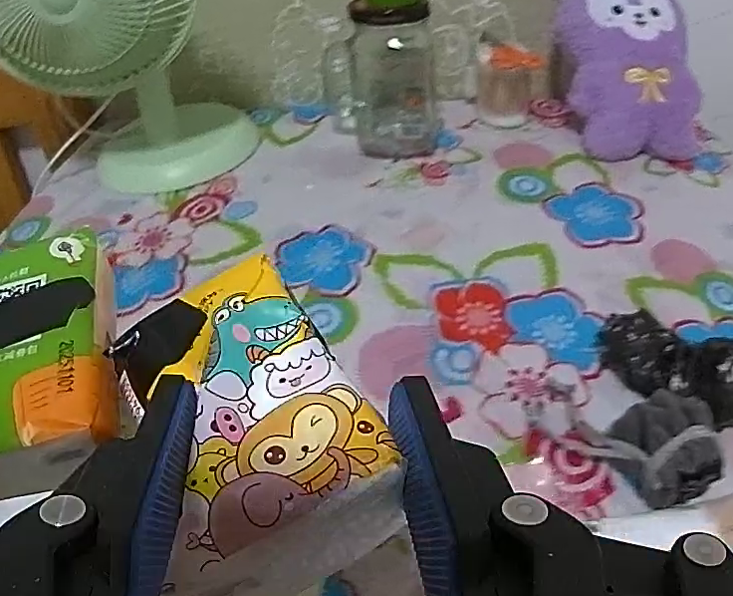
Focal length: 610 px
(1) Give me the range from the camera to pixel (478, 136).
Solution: Approx. 22.9 in
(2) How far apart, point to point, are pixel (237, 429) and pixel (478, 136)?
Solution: Approx. 20.4 in
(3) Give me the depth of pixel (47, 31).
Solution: Approx. 15.7 in
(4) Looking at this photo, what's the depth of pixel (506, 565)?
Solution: Approx. 3.0 in
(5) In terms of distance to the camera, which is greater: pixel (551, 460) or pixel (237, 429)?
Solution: Pixel (551, 460)
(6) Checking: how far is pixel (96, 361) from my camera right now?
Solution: Approx. 5.2 in
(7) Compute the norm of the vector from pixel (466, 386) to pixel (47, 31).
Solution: Approx. 15.8 in
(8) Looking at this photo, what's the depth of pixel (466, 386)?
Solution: Approx. 13.6 in
